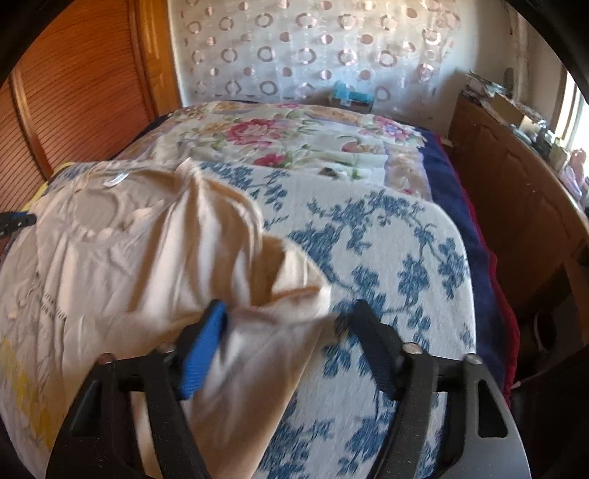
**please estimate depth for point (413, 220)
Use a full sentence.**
Point (413, 220) is at a depth of 16.2 centimeters.

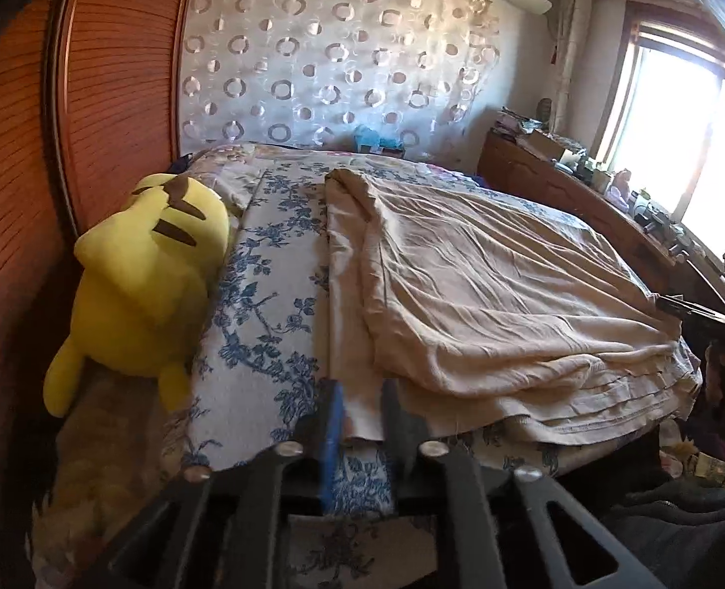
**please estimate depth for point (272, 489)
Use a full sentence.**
Point (272, 489) is at a depth of 5.8 centimeters.

